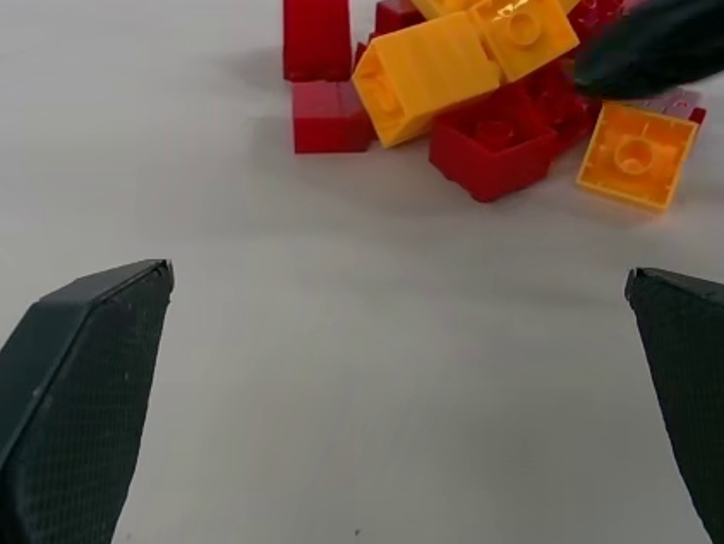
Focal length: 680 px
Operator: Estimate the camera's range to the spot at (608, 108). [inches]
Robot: about 8.6 in
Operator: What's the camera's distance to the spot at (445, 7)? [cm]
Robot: about 24.9 cm
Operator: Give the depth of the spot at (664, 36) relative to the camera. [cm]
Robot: about 21.0 cm
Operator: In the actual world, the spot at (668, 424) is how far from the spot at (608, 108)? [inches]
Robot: about 6.0 in
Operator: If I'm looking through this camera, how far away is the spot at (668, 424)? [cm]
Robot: about 9.3 cm
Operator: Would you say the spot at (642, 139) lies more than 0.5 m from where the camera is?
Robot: nope
